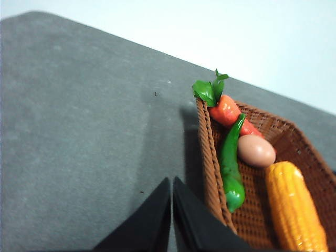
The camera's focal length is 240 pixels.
Looking at the corn at pixel column 295, row 207 and the surface at column 208, row 87, the camera sits closer to the corn at pixel column 295, row 207.
The estimated depth of the surface at column 171, row 155 from the camera is 33.8 cm.
In this photo, of the brown wicker basket at pixel column 294, row 136 and the green pepper at pixel column 230, row 167, the more distant one is the brown wicker basket.
